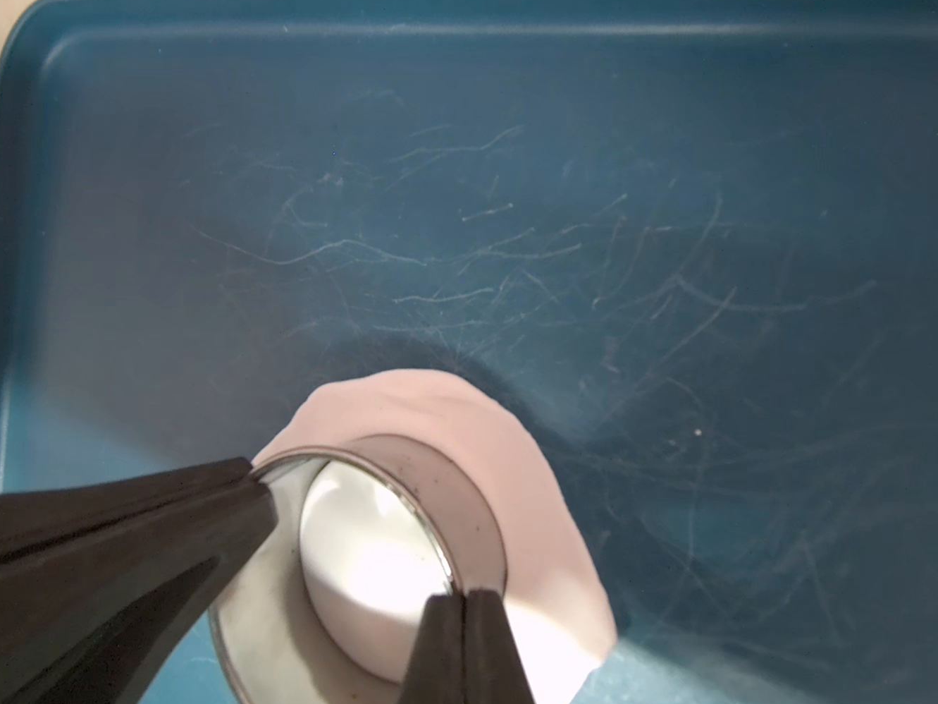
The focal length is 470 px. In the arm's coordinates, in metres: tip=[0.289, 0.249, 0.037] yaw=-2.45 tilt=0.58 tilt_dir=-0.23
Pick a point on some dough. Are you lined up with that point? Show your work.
Dough: at (538, 501)
Spot straight below the gripper: (488, 591)
Offset right in the picture ≈ 0.010 m
Offset up in the picture ≈ 0.019 m
Picture right, in the arm's axes = (cos(yaw), sin(yaw)) = (cos(-2.45), sin(-2.45)) = (-0.770, -0.638)
Picture up, in the arm's axes = (-sin(yaw), cos(yaw)) = (0.638, -0.770)
Move = offset right · picture right + offset up · picture up = 0.010 · (-0.770, -0.638) + 0.019 · (0.638, -0.770) = (0.004, -0.021) m
New position = tip + move = (0.289, 0.249) + (0.004, -0.021) = (0.293, 0.228) m
Length of the move = √(0.004² + (-0.021)²) = 0.021 m
Lined up (within 0.02 m)? 0.021 ≥ 0.02, so no
